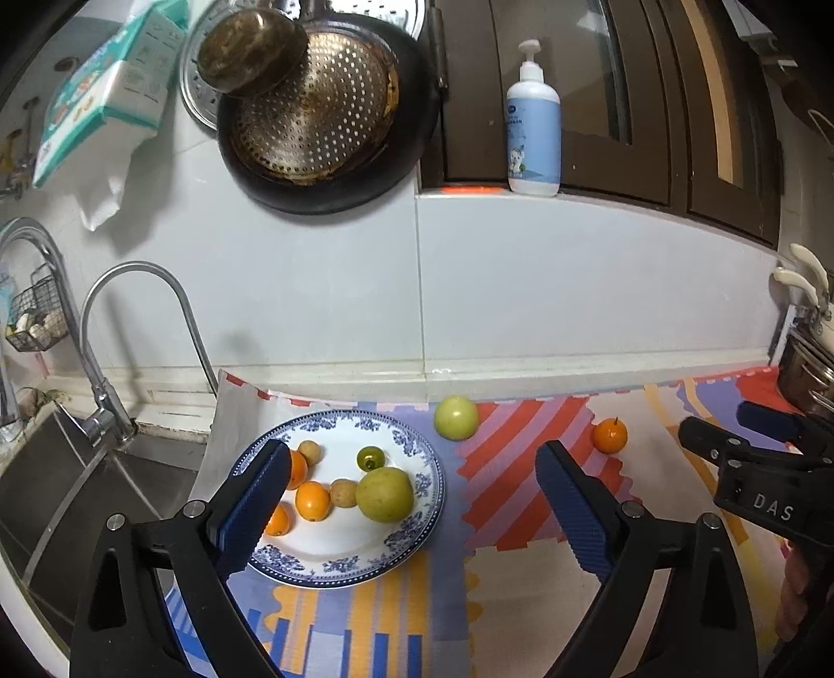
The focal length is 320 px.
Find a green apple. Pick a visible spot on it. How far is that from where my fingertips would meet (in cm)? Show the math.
Where the fingertips would meet: pixel (412, 438), depth: about 13.1 cm
Green apple: pixel (456, 416), depth: about 32.4 cm
Ahead = object depth - fingertip depth = 32.4 - 13.1 = 19.3 cm
Right of the fingertips: about 4.4 cm
Down from the fingertips: about 2.9 cm
Total distance = sqrt(ahead^2 + right^2 + down^2) = sqrt(19.3^2 + 4.4^2 + 2.9^2) = 20.0 cm
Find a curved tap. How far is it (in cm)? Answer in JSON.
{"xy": [185, 303], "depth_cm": 24.4}
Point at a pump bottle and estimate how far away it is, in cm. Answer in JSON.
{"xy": [533, 125], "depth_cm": 24.6}
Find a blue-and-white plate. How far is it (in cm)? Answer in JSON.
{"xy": [417, 469], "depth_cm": 29.3}
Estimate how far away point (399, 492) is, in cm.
23.5
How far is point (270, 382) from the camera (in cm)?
38.4
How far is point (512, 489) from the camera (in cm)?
27.2
